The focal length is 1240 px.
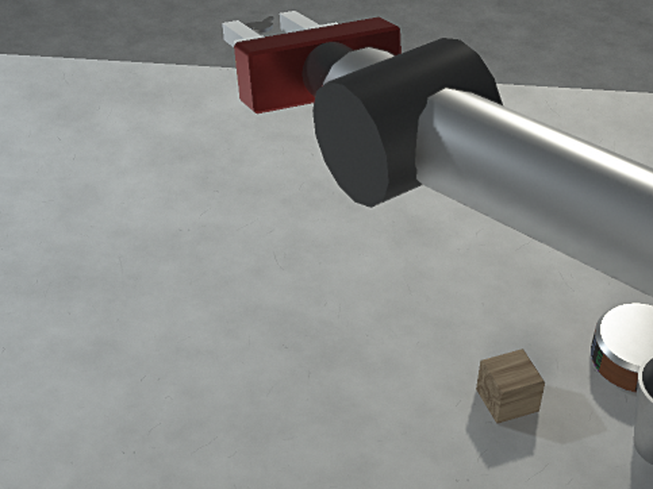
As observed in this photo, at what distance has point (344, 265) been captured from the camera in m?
1.21

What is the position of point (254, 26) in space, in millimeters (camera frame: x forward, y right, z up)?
(1033, -60, 182)

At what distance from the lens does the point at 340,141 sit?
0.78 meters

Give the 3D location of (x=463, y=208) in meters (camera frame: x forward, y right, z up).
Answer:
(1.278, 0.140, 0.037)

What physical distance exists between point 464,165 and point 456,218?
549mm

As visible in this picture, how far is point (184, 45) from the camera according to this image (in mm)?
2703

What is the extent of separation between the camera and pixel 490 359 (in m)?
1.07

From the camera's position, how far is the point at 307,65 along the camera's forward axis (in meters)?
0.89

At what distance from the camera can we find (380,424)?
1070mm

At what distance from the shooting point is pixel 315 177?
1310 mm

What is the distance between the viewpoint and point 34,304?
116.7cm

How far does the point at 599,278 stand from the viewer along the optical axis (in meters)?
1.21

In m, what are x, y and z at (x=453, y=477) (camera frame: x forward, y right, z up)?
(1.032, 0.105, -0.193)
